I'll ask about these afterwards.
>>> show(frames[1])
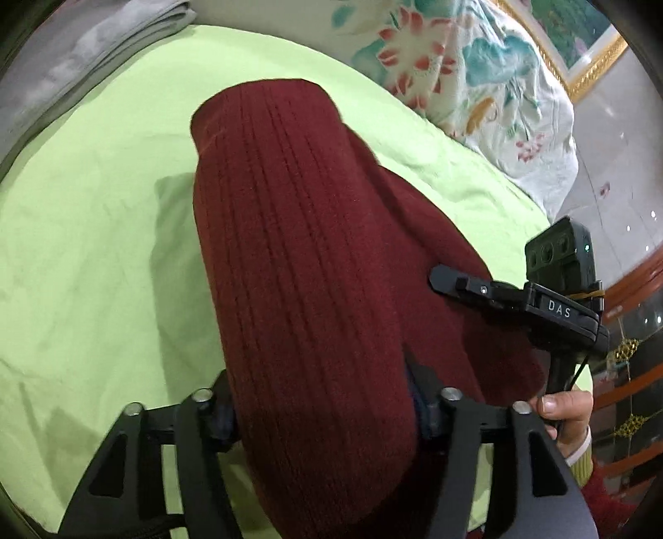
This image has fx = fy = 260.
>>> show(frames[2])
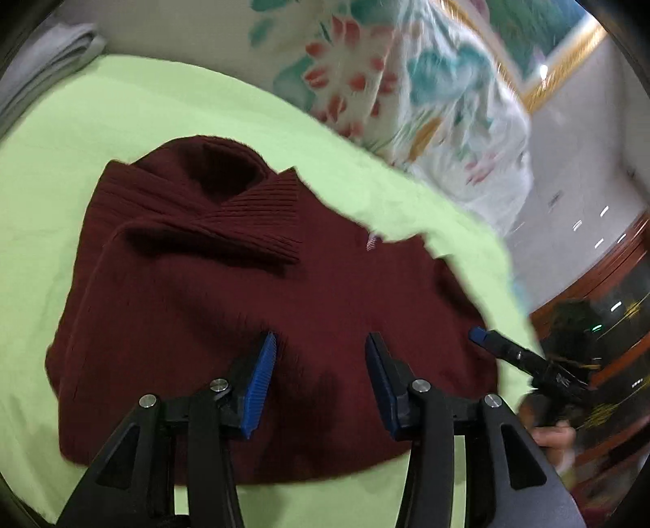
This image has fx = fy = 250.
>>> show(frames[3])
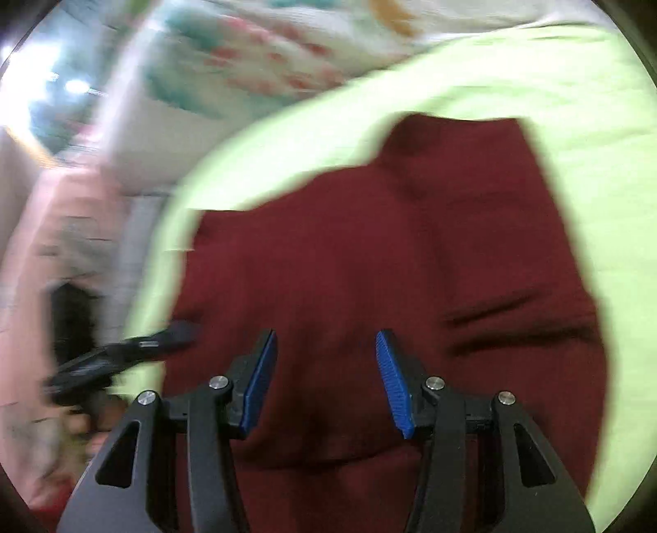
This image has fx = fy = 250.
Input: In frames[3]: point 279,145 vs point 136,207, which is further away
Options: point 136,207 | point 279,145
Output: point 136,207
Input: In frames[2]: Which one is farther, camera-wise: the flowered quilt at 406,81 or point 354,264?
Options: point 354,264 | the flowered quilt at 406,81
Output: the flowered quilt at 406,81
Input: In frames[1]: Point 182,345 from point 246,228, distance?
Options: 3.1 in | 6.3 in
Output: 3.1 in
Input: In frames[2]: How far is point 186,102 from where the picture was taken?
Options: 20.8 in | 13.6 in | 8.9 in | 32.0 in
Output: 8.9 in
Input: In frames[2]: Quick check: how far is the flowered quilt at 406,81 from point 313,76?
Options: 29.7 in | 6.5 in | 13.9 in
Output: 6.5 in
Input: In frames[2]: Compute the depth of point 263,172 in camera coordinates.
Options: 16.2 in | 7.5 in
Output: 7.5 in
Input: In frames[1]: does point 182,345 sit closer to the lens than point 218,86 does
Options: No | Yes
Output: Yes
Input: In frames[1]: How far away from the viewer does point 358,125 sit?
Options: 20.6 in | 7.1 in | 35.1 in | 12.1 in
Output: 12.1 in
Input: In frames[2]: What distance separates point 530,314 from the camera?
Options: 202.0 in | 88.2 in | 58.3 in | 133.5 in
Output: 58.3 in
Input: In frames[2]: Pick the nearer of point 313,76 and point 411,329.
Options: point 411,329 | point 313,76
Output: point 411,329
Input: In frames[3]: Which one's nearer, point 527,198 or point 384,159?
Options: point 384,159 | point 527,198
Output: point 527,198
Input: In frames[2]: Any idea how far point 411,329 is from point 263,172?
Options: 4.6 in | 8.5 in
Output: 8.5 in
